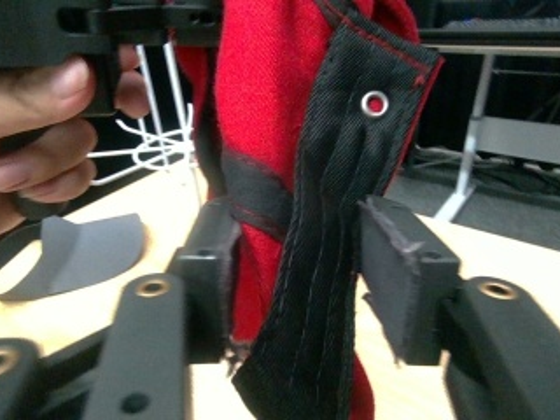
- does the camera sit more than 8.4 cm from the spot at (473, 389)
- no
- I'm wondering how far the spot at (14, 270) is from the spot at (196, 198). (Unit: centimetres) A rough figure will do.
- Roughly 30 cm in a straight line.
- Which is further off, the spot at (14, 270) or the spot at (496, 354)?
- The spot at (14, 270) is further.
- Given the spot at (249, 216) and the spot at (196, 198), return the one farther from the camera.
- The spot at (196, 198), by depth.
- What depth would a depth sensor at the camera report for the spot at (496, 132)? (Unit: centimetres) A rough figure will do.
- It's 158 cm away.
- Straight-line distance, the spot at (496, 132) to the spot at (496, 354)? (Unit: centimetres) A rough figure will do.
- About 178 cm apart.
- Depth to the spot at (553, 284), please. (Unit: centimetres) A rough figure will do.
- The spot at (553, 284) sits about 46 cm away.
